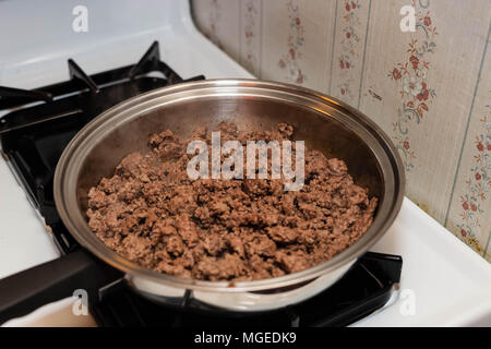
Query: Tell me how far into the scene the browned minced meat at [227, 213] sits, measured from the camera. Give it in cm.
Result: ~71.2 centimetres.
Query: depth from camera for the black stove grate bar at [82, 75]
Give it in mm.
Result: ~902 millimetres.
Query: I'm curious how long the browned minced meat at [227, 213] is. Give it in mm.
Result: ~251 millimetres.
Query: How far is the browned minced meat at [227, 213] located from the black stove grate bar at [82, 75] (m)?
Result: ~0.290 metres.
